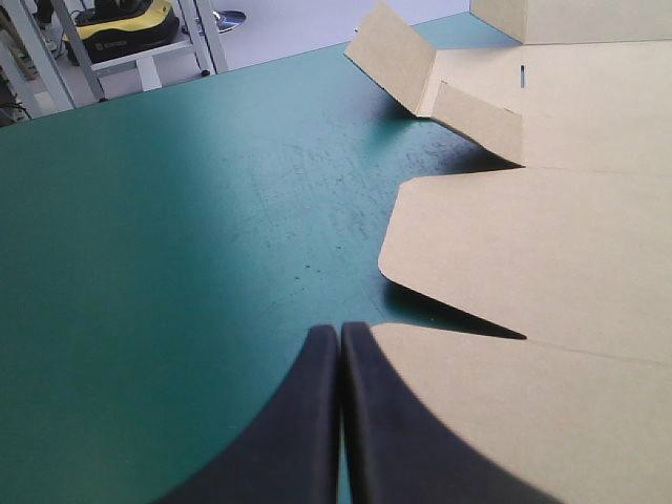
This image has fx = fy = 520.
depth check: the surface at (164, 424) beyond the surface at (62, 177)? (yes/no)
no
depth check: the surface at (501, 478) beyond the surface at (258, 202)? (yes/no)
no
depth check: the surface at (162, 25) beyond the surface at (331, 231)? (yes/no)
yes
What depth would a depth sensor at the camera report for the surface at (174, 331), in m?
0.355 m
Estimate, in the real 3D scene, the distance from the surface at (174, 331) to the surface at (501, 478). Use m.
0.322 m
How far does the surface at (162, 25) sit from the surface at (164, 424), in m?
2.495 m
